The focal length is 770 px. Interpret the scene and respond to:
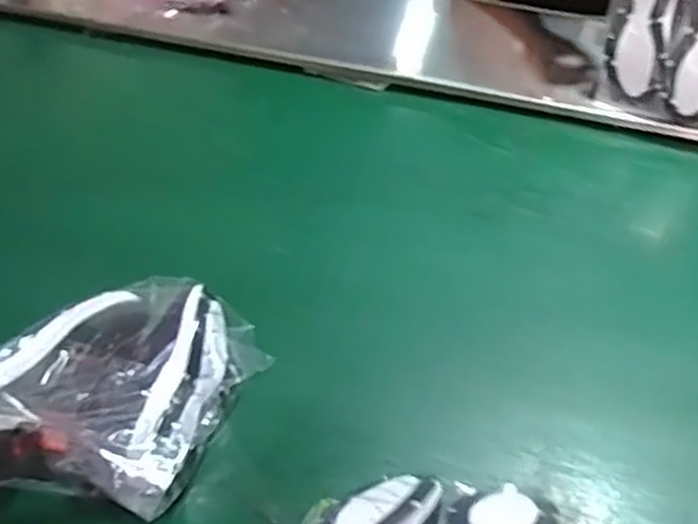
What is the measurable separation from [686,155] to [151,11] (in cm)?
74.2

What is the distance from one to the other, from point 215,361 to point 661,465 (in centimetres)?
49.3

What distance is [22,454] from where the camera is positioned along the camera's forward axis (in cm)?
59.4

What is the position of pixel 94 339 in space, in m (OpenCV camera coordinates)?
(-0.199, 0.065, 0.653)

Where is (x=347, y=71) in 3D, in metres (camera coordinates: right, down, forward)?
(0.005, -0.257, 1.104)

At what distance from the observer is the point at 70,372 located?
0.63m

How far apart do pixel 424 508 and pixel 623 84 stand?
659 millimetres

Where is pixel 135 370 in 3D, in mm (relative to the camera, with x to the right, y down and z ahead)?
(-161, 86, 620)

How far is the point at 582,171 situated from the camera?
2.950 ft

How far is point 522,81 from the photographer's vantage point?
1.02m

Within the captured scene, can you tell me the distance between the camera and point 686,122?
0.93 metres

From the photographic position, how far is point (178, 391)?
619 millimetres

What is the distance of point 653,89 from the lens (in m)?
0.94

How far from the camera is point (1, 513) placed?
62.6cm

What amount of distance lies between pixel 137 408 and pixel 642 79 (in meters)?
0.71

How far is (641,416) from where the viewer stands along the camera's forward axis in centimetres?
80.8

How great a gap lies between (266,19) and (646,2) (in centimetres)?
53.2
